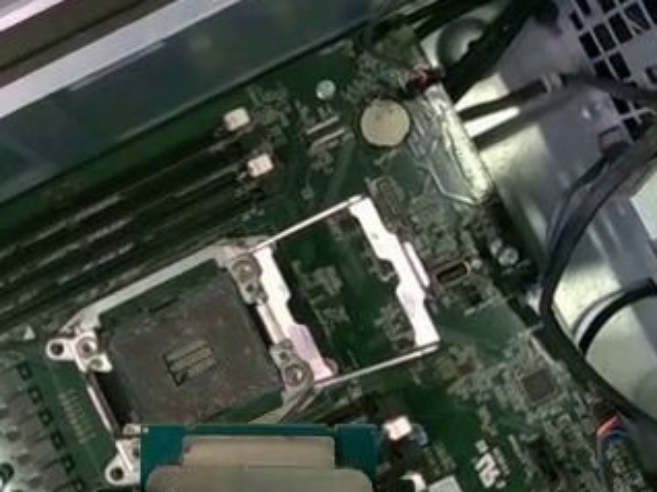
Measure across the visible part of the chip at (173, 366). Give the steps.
Physical size: about 5.9 cm
Endpoints: (124, 390), (256, 328)
Size in pixels = sqrt((256 - 124)^2 + (390 - 328)^2) = 146 px
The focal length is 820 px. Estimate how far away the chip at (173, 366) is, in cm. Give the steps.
Distance = focal length * physical size / size in pixels = 820 * 5.9 / 146 = 33.1 cm
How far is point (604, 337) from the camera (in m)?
0.344
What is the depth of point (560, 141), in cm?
35.1
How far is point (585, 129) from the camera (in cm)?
35.1
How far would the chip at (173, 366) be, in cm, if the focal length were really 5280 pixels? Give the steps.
Distance = focal length * physical size / size in pixels = 5280 * 5.9 / 146 = 213.4 cm
